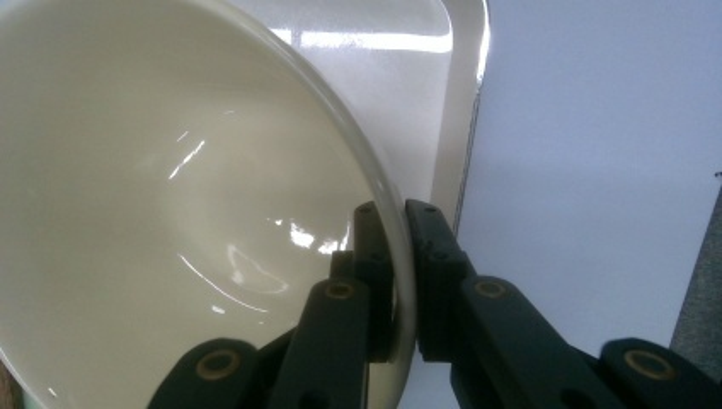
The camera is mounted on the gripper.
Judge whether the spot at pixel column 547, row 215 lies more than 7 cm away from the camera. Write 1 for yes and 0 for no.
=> 1
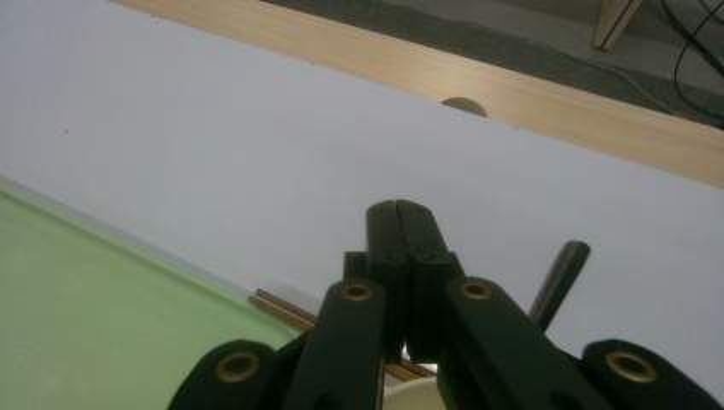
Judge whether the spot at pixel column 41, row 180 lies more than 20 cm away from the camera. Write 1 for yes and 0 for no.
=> 1
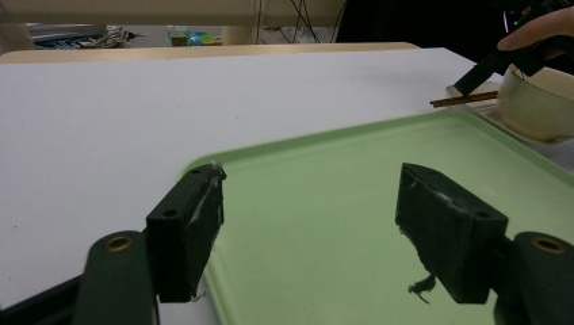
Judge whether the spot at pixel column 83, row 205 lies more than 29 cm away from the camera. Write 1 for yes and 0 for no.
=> 0
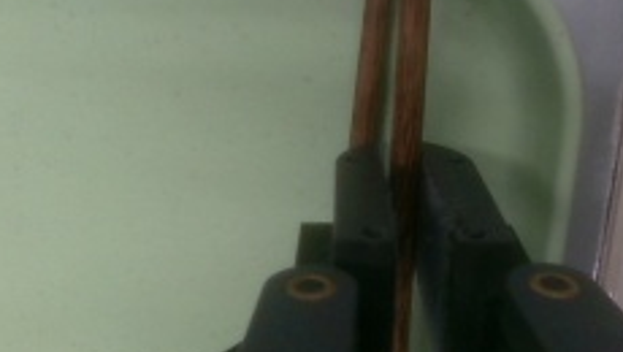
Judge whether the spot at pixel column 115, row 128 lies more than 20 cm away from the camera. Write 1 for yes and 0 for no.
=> 0
